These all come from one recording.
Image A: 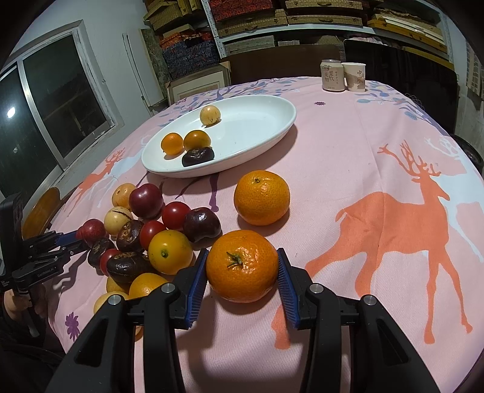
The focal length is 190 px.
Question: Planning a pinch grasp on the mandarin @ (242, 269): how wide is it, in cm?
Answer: I'd say 4.0 centimeters.

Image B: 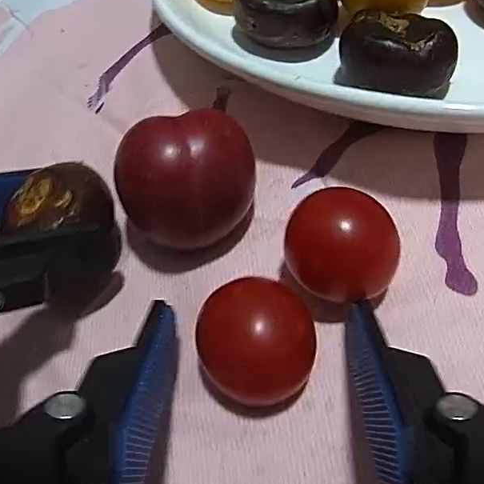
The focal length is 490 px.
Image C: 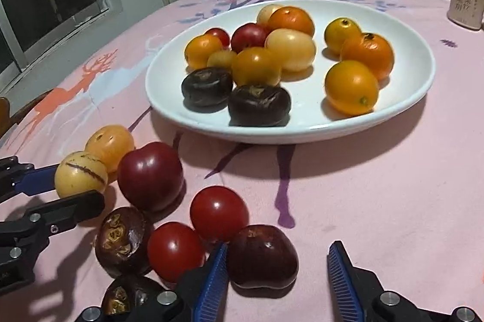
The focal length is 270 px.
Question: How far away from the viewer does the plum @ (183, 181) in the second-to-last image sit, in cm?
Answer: Approximately 12.7 centimeters.

